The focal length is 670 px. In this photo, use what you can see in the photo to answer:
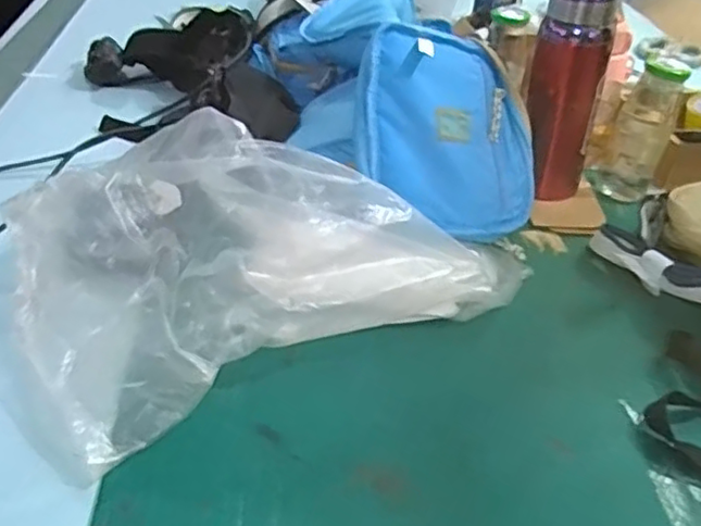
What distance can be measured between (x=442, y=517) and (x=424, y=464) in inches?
1.78

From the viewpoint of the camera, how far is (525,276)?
26.79 inches

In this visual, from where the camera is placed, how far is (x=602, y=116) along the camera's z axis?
2.790 ft

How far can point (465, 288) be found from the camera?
1.918 ft

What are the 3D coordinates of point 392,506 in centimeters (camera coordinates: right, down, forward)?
(3.0, 17.4, 47.9)

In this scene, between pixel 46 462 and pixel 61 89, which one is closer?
pixel 46 462

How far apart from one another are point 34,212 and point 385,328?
1.024 ft

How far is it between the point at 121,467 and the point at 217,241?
7.33 inches

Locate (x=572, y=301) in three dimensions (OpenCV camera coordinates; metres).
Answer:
(0.219, 0.038, 0.664)

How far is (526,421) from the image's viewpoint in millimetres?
540

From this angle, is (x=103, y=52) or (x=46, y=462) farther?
(x=103, y=52)

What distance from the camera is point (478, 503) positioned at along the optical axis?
480 mm

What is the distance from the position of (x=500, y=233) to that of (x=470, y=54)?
0.195 m

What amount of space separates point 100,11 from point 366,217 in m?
0.932

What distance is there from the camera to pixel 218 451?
0.491 metres

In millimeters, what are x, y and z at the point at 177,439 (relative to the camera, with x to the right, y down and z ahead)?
(-126, 129, 493)

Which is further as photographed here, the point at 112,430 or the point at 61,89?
the point at 61,89

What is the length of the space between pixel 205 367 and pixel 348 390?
0.121 m

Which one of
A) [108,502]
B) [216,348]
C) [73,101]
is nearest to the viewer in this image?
[108,502]

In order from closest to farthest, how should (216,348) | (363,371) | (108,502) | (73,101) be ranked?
(108,502), (216,348), (363,371), (73,101)

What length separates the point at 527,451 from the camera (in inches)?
20.35

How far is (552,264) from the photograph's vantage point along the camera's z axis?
0.705 m

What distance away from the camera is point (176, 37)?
42.46 inches
